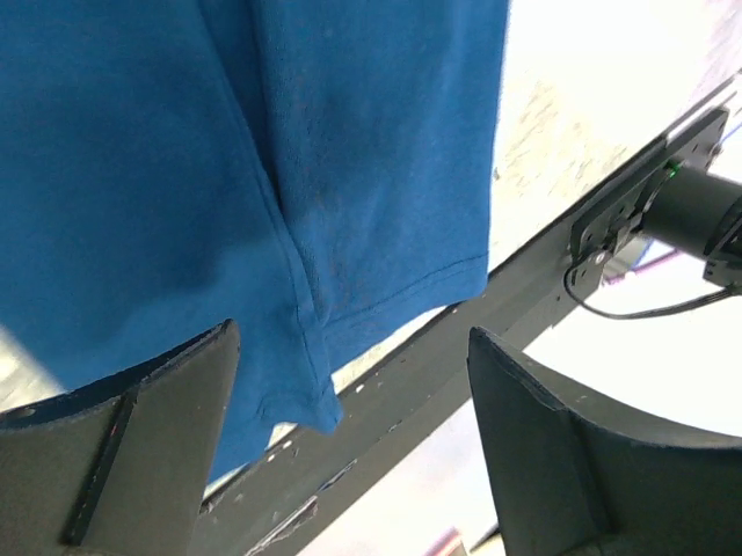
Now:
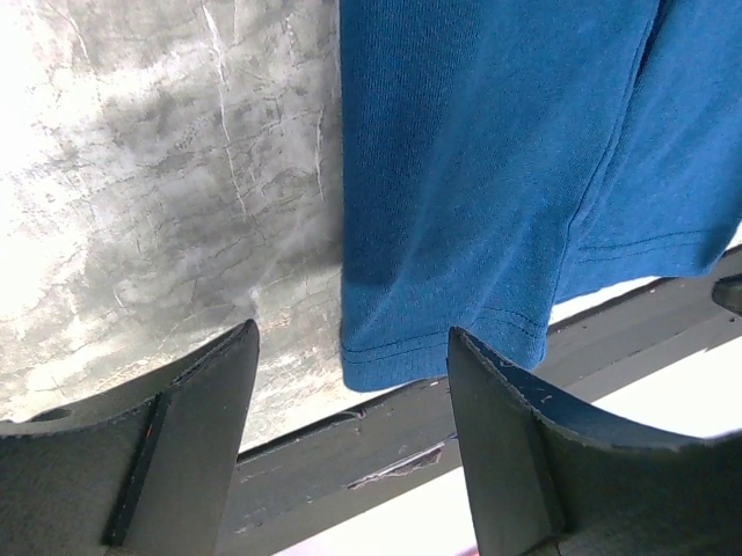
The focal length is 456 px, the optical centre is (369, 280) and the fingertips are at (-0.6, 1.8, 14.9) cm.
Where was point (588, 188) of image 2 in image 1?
[294, 289]
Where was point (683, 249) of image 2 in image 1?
[448, 281]
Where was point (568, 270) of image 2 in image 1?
[323, 347]
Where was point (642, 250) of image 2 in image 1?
[405, 297]
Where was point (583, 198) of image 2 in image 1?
[296, 297]
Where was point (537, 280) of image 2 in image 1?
[294, 365]
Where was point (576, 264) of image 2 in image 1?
[340, 332]
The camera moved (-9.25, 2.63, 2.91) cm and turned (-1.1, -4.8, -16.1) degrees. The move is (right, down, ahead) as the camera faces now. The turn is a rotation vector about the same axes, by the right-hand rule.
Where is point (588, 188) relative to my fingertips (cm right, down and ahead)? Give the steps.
Same point in image 1: (294, 289)
Lens distortion: small
With the camera's turn undone = (294, 289) rotated by (1.1, 4.8, 16.1) degrees = (334, 265)
Disparity in x = 334 - 588 = -254 px
Pixels from centre = 334 - 369 = -35 px
Depth = (focal length · move right - pixels from centre · move ahead) / disparity = (456 · (-9.25) - (-35) · 2.91) / (-254) = (-4218 - (-101.85)) / (-254) = -4116.15 / (-254) = 16.2 cm
Right of the camera = (x - centre x) · depth / focal length = (588 - 369) · 16.2 / 456 = 7.8 cm
Down from the camera = (y - centre y) · depth / focal length = (188 - 280) · 16.2 / 456 = -3.3 cm
Offset = (right, down, depth) - fingertips = (7.8, -3.3, 16.2) - (-0.6, 1.8, 14.9) = (8.4, -5.1, 1.3) cm
Would the fingertips close on that exact spot? no
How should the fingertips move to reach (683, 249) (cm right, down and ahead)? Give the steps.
Same point in image 1: (448, 281)
Lens distortion: small
With the camera's turn undone = (448, 281) rotated by (1.1, 4.8, 16.1) degrees = (485, 300)
Disparity in x = 485 - 683 = -198 px
Pixels from centre = 485 - 369 = 116 px
Depth = (focal length · move right - pixels from centre · move ahead) / disparity = (456 · (-9.25) - 116 · 2.91) / (-198) = (-4218 - 337.56) / (-198) = -4555.56 / (-198) = 23.0 cm
Right of the camera ≈ 16.1 cm
Down from the camera ≈ -1.6 cm
Offset = (right, down, depth) - fingertips = (16.1, -1.6, 23.0) - (-0.6, 1.8, 14.9) = (16.7, -3.4, 8.1) cm
Would the fingertips close on that exact spot? no
